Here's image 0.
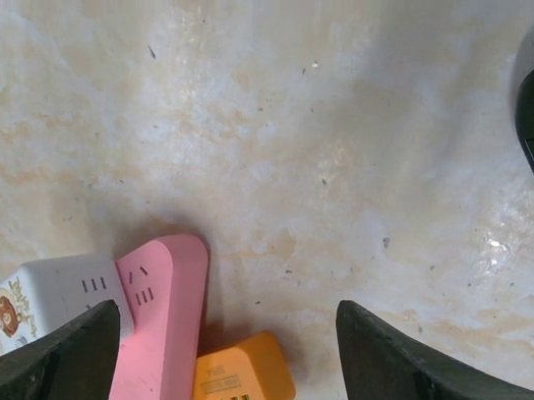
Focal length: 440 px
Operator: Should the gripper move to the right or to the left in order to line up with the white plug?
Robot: left
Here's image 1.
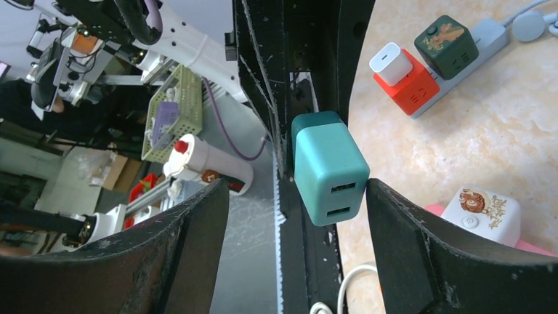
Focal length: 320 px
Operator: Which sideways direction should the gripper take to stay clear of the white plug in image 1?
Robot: left
